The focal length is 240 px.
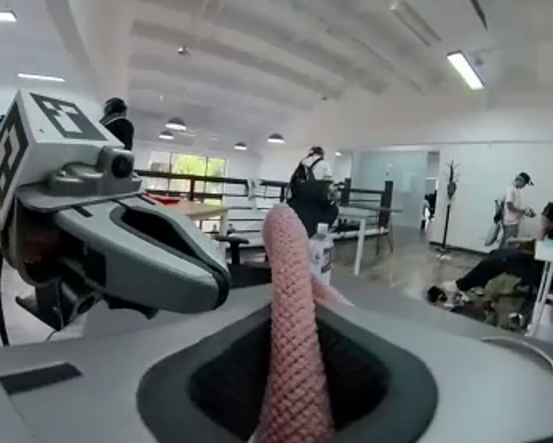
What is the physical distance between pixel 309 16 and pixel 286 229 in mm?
3842

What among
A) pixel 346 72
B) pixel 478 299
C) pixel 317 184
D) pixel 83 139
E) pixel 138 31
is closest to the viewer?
pixel 83 139

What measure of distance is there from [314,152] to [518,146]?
407.7 cm

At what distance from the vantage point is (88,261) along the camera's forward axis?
0.100 m

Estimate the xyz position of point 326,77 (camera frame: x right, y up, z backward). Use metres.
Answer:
(1.113, 3.211, -4.692)

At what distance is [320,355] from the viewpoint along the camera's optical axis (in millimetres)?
83

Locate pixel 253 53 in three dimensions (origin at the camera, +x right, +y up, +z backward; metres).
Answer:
(-0.503, 3.213, -3.942)

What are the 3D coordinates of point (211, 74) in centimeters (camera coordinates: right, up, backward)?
(-149.5, 319.2, -461.8)

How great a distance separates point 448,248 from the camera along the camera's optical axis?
451.9 centimetres

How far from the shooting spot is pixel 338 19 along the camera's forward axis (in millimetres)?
2622

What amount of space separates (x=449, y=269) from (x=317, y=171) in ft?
9.605

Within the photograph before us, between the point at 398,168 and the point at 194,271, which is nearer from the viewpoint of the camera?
the point at 194,271

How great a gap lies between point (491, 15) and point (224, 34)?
3.980 meters

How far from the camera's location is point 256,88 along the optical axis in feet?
17.027

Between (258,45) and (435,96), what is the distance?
4.031m

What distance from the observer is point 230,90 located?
5.179m

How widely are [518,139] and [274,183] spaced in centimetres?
460.9

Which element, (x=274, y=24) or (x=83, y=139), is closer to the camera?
(x=83, y=139)

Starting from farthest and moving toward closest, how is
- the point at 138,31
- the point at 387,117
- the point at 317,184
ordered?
1. the point at 387,117
2. the point at 138,31
3. the point at 317,184

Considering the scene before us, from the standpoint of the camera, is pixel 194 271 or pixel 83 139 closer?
pixel 194 271

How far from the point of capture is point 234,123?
5.569m

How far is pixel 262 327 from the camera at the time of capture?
0.089m

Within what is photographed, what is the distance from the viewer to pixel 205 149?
549.7 cm
